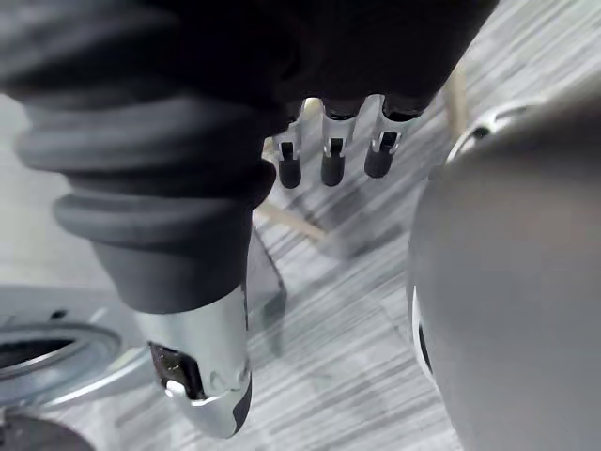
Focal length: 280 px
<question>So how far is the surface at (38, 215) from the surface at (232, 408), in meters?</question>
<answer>They're about 0.38 m apart.</answer>
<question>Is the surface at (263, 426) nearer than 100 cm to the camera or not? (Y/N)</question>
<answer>Y</answer>
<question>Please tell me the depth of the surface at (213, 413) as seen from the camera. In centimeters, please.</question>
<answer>I'd estimate 7 cm.</answer>
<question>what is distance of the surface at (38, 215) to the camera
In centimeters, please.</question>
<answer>The camera is 32 cm from the surface at (38, 215).</answer>
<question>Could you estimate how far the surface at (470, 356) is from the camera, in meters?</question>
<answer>About 0.08 m.</answer>
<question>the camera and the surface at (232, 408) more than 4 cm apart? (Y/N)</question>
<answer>Y</answer>
